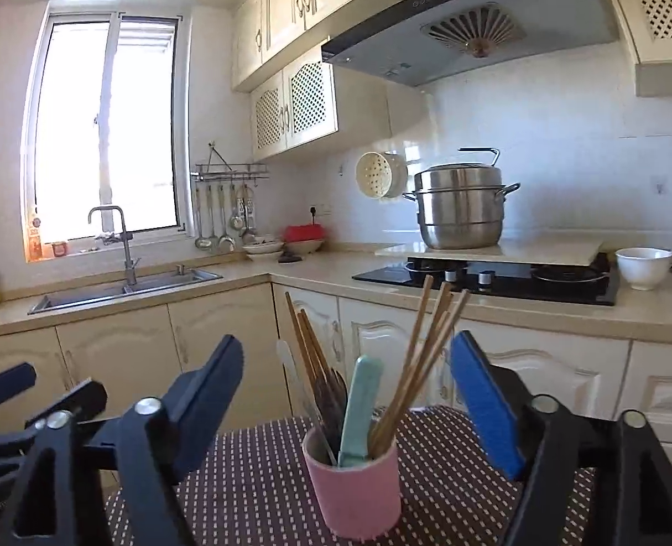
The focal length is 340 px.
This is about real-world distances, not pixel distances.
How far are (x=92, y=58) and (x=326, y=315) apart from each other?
1.819 metres

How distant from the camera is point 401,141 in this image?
4.645 feet

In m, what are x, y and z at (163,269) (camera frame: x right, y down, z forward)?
(-0.845, -0.004, 1.531)

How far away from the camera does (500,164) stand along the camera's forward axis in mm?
1092

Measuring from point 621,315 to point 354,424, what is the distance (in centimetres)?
54.2

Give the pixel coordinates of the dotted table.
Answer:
(262,543)

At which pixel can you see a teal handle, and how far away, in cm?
(359, 405), 24.8 cm

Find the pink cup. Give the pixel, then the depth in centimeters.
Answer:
(353, 493), 23.7 centimeters

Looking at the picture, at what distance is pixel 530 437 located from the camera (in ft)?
0.224

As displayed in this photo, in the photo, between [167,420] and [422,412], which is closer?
[167,420]

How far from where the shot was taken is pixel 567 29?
0.642 metres

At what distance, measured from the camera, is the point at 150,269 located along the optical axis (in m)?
1.490

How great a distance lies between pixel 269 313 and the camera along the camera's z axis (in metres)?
1.337

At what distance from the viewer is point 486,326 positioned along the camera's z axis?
0.662m

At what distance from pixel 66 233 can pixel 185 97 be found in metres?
0.953

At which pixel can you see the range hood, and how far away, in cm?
(461, 17), 73.8 cm

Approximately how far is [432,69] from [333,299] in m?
0.937

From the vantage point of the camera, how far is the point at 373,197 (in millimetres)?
1551

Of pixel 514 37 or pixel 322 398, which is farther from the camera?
pixel 514 37

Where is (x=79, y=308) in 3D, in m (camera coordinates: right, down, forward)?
(-0.827, 0.134, 0.873)

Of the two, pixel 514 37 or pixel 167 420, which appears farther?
pixel 514 37
